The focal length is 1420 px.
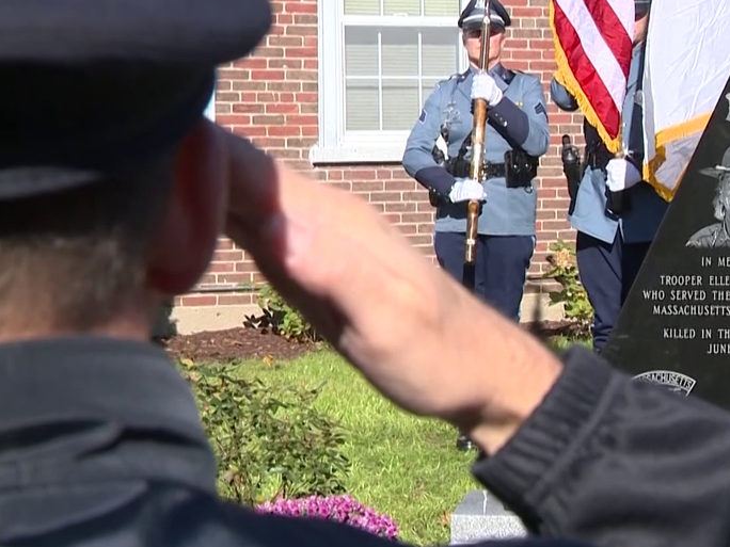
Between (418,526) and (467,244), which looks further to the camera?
(467,244)

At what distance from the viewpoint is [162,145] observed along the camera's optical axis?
2.55ft

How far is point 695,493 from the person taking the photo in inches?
38.5

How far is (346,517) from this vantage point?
13.4 feet

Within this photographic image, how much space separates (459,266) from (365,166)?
204cm

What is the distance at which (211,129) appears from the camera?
85 cm

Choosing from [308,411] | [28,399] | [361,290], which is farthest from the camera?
[308,411]

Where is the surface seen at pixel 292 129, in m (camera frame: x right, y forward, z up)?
(-0.50, 10.00, 1.01)

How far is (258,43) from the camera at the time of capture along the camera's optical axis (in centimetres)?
80

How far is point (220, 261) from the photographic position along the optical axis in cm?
995

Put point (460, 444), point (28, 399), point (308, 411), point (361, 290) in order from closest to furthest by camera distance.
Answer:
point (28, 399), point (361, 290), point (308, 411), point (460, 444)

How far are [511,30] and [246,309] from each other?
9.05 ft

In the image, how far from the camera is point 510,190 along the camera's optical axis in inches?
313

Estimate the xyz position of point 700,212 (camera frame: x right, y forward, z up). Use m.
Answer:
(1.31, 5.46, 0.24)

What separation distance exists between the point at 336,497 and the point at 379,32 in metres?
6.44

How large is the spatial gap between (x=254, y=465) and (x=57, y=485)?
150 inches

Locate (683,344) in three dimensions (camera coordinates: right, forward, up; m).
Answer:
(1.25, 5.49, -0.28)

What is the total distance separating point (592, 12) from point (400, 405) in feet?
22.0

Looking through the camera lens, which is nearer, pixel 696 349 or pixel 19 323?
pixel 19 323

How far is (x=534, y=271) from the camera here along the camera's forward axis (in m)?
10.2

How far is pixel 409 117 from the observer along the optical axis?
10.3 m

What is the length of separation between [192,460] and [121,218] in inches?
5.8

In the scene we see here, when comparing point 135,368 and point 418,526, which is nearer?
point 135,368
